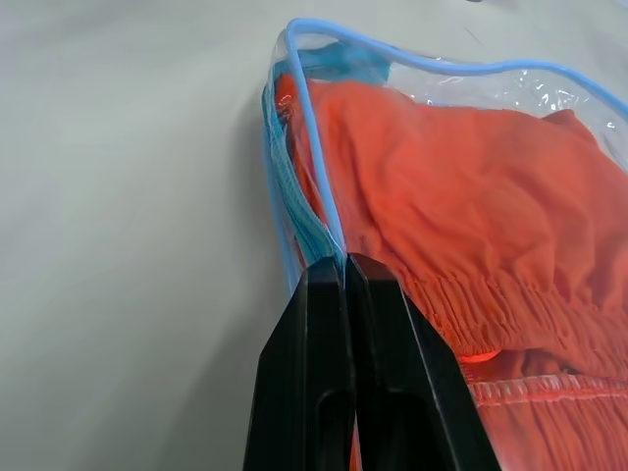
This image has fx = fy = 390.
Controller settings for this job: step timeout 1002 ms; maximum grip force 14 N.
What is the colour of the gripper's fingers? The gripper's fingers are black.
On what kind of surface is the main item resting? A plain, pale surface
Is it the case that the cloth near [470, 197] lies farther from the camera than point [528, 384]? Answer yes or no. yes
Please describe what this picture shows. A black two-fingered gripper is positioned at the edge of a clear, blue-trimmed bag containing gathered fabric, which rests on a pale surface.
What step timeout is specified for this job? The specified step timeout is 1002 ms.
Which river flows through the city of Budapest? The Danube
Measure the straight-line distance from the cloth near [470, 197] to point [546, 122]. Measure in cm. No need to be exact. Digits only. 7
